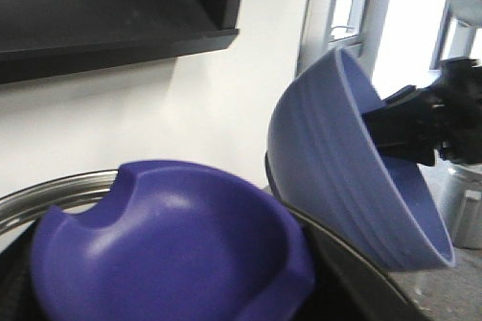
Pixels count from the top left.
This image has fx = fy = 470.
From the tips of the fingers, how far forward along the approach axis is the lighter blue bowl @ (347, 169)? Report lengths in centimeters. Digits only. 12.5
In image terms, is the lighter blue bowl left of the end effector? Yes or no? no
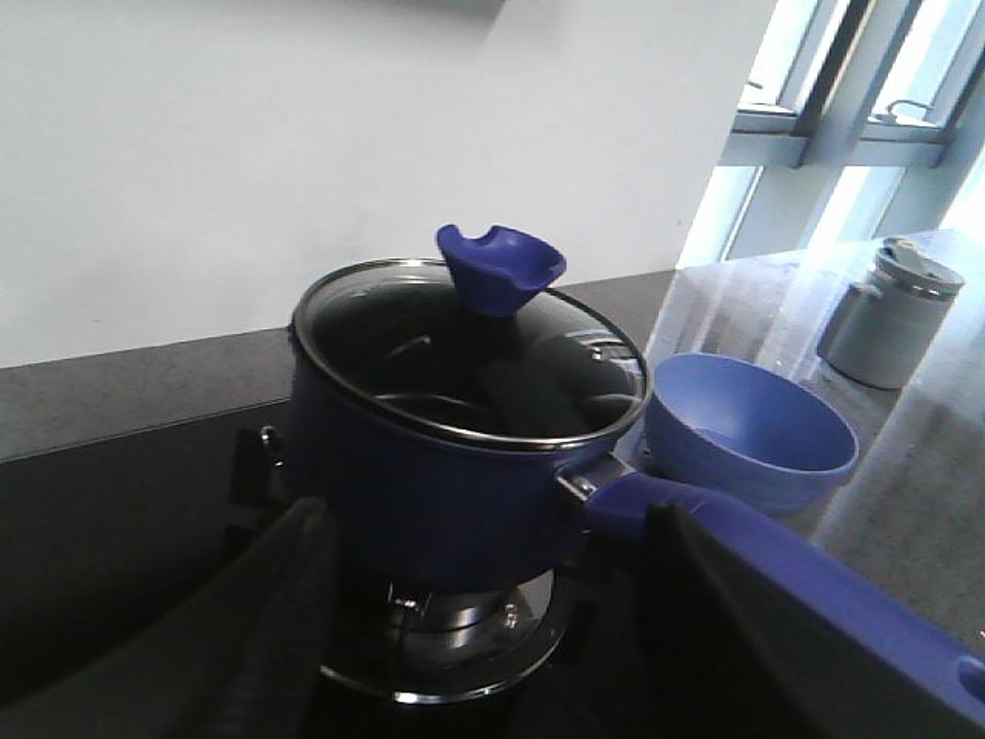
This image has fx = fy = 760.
From the tips of the fingers, how far forward along the approach axis is the long navy handle? Report lengths in centimeters. Digits only. 8.7
In image terms, is the long navy handle left of the end effector? Yes or no? no
